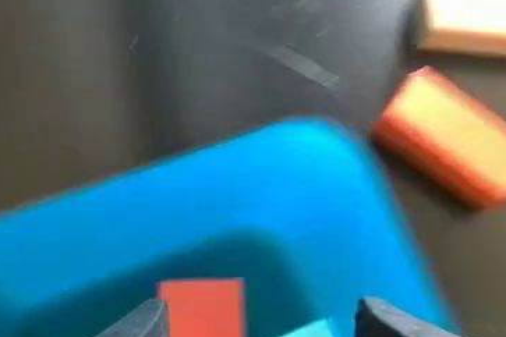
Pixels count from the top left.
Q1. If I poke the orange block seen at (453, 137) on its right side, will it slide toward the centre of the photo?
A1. yes

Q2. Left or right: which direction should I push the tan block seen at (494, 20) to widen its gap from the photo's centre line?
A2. right

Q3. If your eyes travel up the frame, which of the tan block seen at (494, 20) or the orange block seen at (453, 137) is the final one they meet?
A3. the tan block

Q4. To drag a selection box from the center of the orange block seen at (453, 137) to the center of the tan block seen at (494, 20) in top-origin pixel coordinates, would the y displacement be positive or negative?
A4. negative

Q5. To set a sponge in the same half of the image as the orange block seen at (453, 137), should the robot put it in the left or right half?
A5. right

